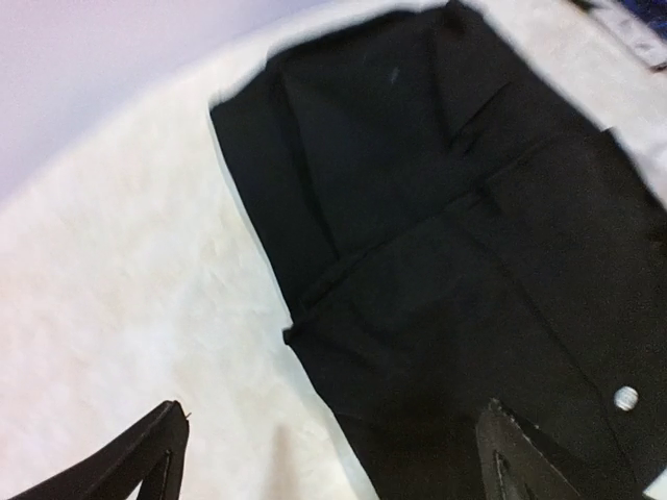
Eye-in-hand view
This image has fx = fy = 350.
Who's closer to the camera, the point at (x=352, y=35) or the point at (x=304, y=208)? the point at (x=304, y=208)
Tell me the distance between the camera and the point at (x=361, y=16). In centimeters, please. 32.0 cm
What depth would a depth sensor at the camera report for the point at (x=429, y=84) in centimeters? 24.3 cm
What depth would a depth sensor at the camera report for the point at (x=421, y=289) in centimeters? 15.9 cm
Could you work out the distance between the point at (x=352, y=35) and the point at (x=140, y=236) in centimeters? 25.2 cm
